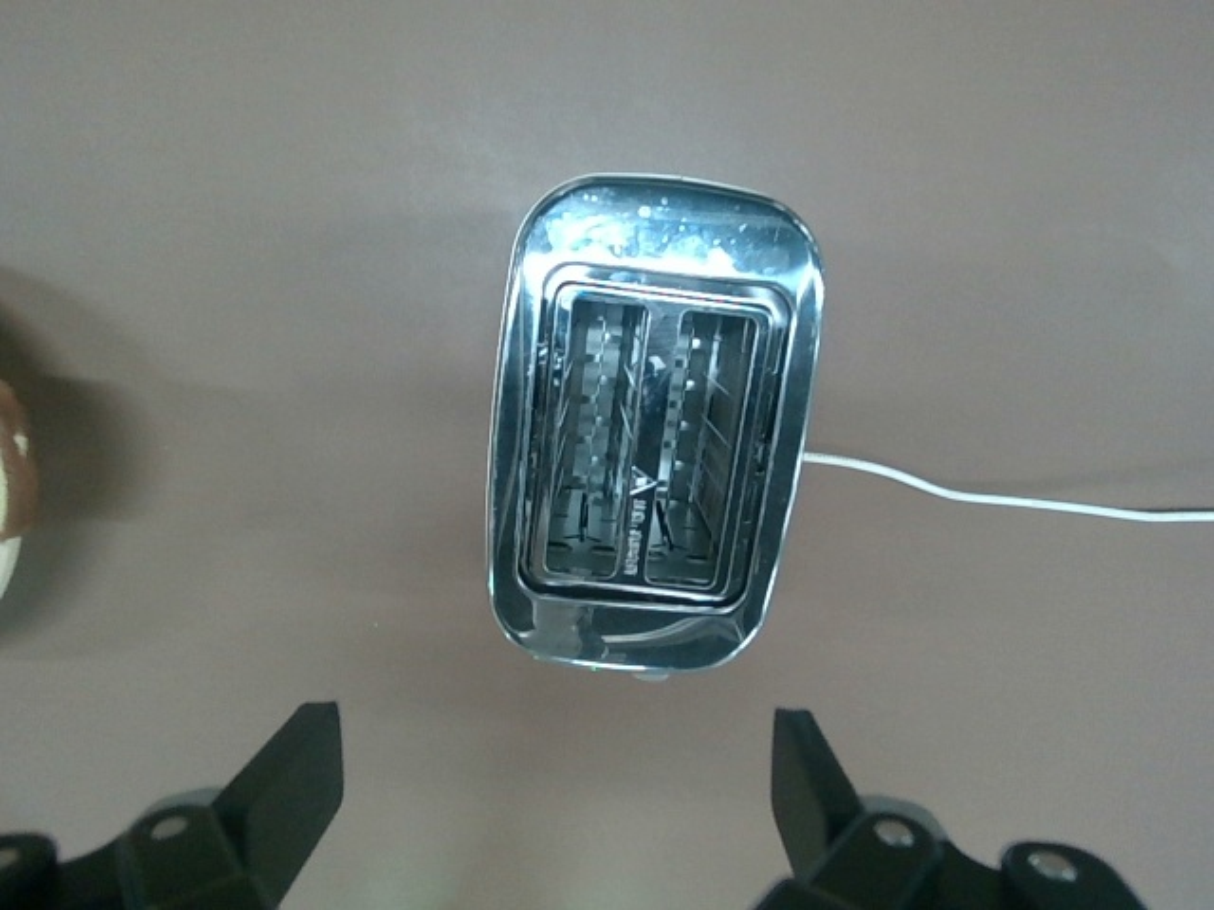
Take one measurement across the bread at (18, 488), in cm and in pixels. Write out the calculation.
Physical size ≈ 9.0 cm
Edge pixels: (18, 404), (18, 535)
Size in pixels = 535 - 404 = 131 px
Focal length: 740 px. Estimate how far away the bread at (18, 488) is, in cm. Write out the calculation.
Depth = focal length · physical size / size in pixels = 740 · 9.0 / 131 = 50.8 cm
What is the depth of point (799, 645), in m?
0.59
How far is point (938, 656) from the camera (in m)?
0.59
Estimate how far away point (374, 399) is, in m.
0.54
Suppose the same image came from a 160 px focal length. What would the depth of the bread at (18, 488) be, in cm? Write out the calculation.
Depth = focal length · physical size / size in pixels = 160 · 9.0 / 131 = 11.0 cm
